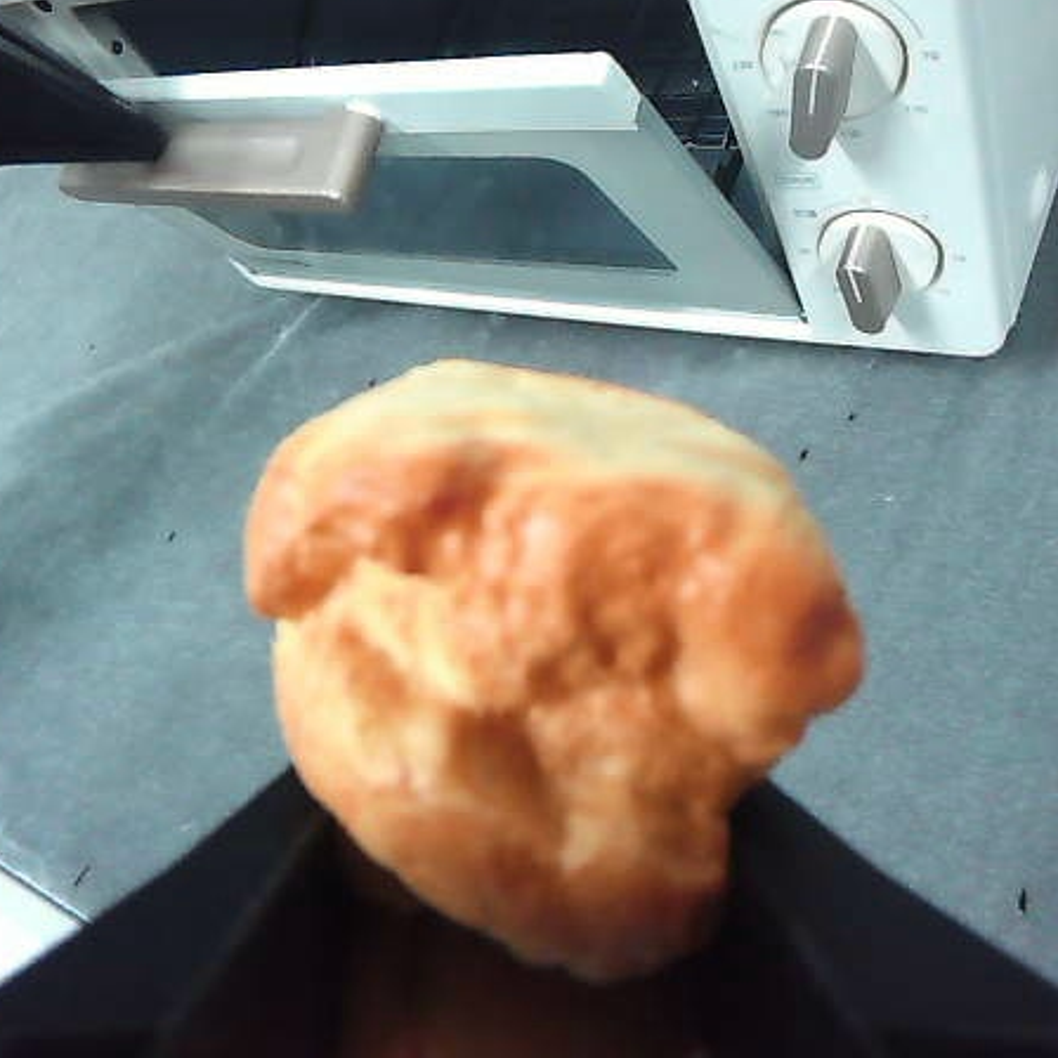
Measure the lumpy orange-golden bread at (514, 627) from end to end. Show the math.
Real span ~ 4.7 cm
Edge pixels: (262, 477), (763, 776)
Span in pixels = sqrt((763 - 262)**2 + (776 - 477)**2) = 583 px
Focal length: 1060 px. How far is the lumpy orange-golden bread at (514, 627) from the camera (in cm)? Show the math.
Distance = focal length * real span / span in pixels = 1060 * 4.7 / 583 = 8.5 cm
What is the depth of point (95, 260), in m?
0.671
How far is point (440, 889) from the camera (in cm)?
7.8
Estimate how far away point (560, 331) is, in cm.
47.0
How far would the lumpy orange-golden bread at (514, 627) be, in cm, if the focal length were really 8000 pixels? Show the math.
Distance = focal length * real span / span in pixels = 8000 * 4.7 / 583 = 64.5 cm
